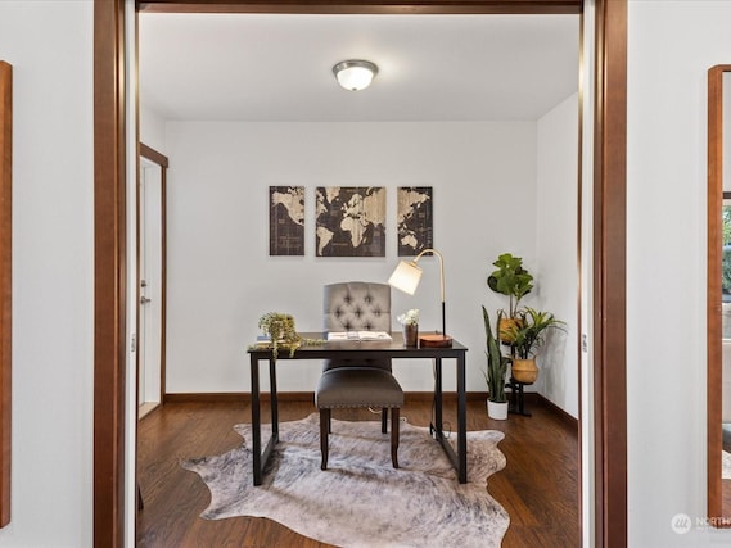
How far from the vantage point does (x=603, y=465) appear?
58.9 inches

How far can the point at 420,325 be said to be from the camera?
4290 millimetres

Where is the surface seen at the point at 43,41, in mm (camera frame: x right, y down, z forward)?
(-977, -704, 1468)

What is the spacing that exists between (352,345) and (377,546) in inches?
38.2

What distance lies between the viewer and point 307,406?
163 inches

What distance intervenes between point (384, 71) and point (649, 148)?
1.96 metres

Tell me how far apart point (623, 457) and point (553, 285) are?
2.64 metres

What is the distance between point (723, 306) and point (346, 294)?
2.26 m

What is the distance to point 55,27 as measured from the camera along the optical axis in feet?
4.82

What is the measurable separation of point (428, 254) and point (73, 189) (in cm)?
318

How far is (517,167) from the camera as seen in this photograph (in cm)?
430

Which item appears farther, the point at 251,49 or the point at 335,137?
the point at 335,137

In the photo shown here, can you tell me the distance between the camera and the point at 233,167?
4220 mm

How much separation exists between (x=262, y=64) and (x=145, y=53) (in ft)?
2.17

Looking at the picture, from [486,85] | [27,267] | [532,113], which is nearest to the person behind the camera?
[27,267]

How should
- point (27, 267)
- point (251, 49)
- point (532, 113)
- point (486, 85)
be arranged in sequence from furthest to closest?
point (532, 113), point (486, 85), point (251, 49), point (27, 267)

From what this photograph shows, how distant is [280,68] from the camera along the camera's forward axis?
3025 mm

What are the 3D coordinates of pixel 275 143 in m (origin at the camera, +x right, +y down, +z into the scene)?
(-0.78, -1.14, 4.23)

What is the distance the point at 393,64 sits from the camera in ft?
9.75

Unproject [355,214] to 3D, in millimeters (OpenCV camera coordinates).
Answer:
(-90, -513, 4234)

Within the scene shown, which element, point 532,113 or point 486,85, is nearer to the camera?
point 486,85

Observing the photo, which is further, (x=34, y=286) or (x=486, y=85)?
(x=486, y=85)

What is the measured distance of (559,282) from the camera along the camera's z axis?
3852 mm
